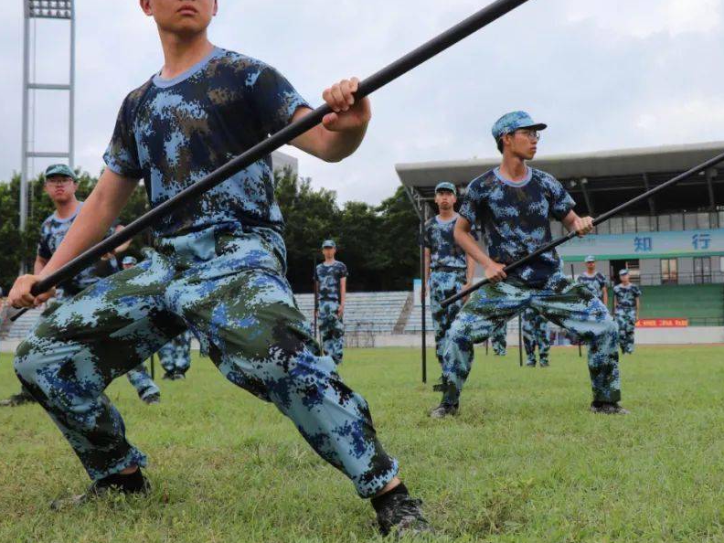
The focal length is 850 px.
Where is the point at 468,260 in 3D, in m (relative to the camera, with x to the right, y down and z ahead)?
(1.22, -0.12, 9.74)

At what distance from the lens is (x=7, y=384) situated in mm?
11525

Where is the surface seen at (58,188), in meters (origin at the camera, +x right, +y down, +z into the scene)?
(-2.84, -0.78, 7.95)

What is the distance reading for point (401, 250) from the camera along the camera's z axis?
53.0 meters

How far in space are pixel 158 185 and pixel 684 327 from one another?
34.1 metres

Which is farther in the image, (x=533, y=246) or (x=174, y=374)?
(x=174, y=374)

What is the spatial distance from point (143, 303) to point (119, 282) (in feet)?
0.53

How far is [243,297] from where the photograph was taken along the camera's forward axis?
2.95 m

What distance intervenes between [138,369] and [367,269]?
45072 mm

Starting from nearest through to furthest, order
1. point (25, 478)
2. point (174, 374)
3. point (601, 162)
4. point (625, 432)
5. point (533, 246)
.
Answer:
1. point (25, 478)
2. point (625, 432)
3. point (533, 246)
4. point (174, 374)
5. point (601, 162)

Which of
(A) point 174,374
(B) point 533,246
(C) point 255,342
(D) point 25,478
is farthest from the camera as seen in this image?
(A) point 174,374

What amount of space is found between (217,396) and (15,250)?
4028cm

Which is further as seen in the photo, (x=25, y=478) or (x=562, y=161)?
(x=562, y=161)

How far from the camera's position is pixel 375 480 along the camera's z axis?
9.38 feet

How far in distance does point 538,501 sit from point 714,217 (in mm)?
44317

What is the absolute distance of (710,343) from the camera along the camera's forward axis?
33110 millimetres

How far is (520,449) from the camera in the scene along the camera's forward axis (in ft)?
14.9

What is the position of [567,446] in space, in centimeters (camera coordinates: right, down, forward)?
(110, 94, 458)

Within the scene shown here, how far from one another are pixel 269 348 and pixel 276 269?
43cm

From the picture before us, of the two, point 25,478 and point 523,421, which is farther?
point 523,421

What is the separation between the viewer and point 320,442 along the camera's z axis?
9.48 ft

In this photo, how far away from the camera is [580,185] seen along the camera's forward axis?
4332cm

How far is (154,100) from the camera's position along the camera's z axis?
3.31m
